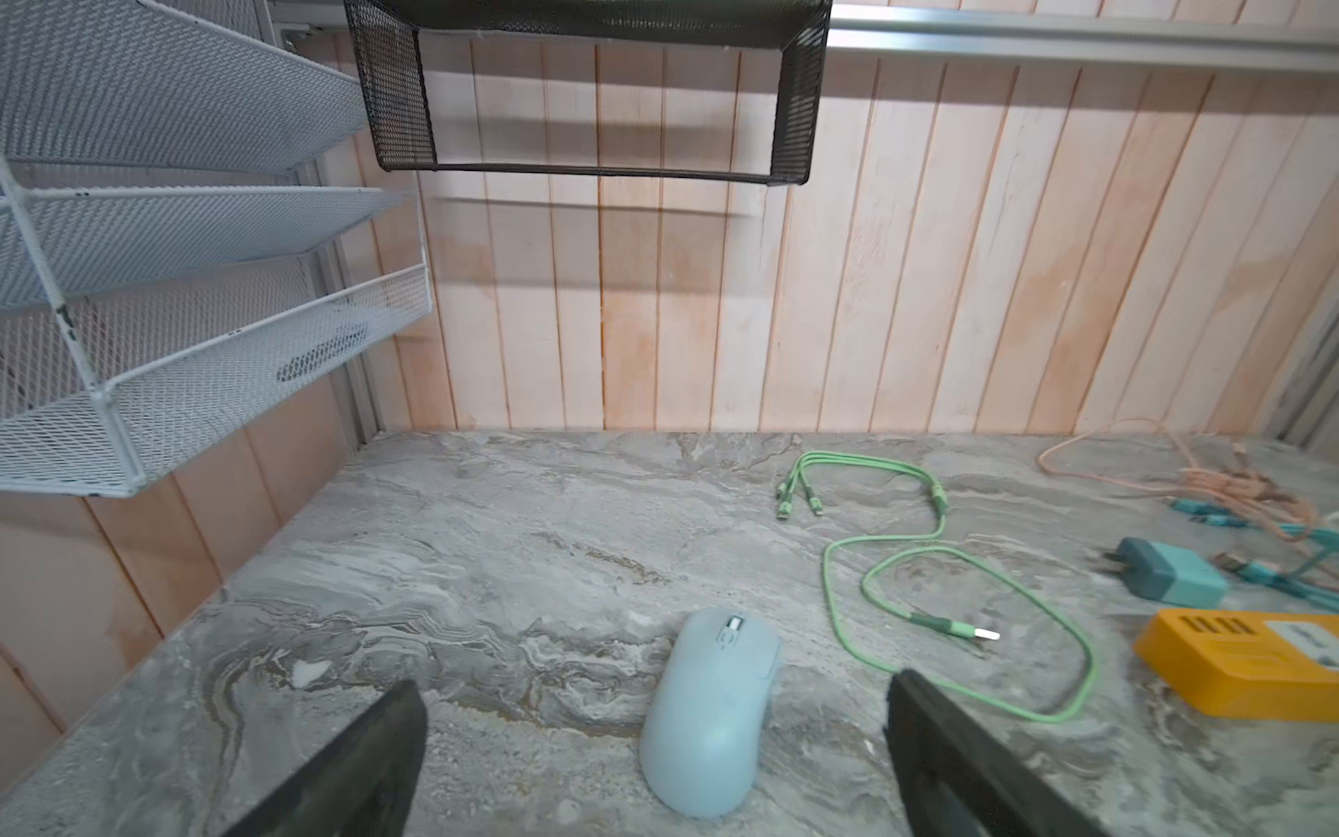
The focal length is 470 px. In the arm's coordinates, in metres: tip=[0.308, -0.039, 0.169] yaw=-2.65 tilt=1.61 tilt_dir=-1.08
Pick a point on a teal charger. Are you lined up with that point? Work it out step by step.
Teal charger: pixel (1169, 573)
Going straight down, the gripper lands: below the picture
Error right in the picture ≈ 0.362 m
Error up in the picture ≈ 0.194 m
Picture right, in the arm's axes = (cos(yaw), sin(yaw)) = (cos(-2.65), sin(-2.65)) = (-0.882, -0.472)
Picture up, in the arm's axes = (-sin(yaw), cos(yaw)) = (0.472, -0.882)
Move = error right × picture right + error up × picture up = 0.362 × (-0.882, -0.472) + 0.194 × (0.472, -0.882) = (-0.228, -0.342) m
Target = tip + move = (0.308, -0.039) + (-0.228, -0.342) = (0.080, -0.381) m
Length of the move = √((-0.228)² + (-0.342)²) = 0.411 m
Lined up (within 0.02 m)? 0.411 ≥ 0.02, so no
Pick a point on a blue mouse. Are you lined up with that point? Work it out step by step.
Blue mouse: pixel (704, 719)
Going straight down, the gripper lands: below the picture
Error right in the picture ≈ 0.023 m
Error up in the picture ≈ 0.079 m
Picture right, in the arm's axes = (cos(yaw), sin(yaw)) = (cos(-2.65), sin(-2.65)) = (-0.882, -0.472)
Picture up, in the arm's axes = (-sin(yaw), cos(yaw)) = (0.472, -0.882)
Move = error right × picture right + error up × picture up = 0.023 × (-0.882, -0.472) + 0.079 × (0.472, -0.882) = (0.017, -0.081) m
Target = tip + move = (0.308, -0.039) + (0.017, -0.081) = (0.325, -0.120) m
Length of the move = √(0.017² + (-0.081)²) = 0.083 m
Lined up (within 0.02 m)? 0.083 ≥ 0.02, so no
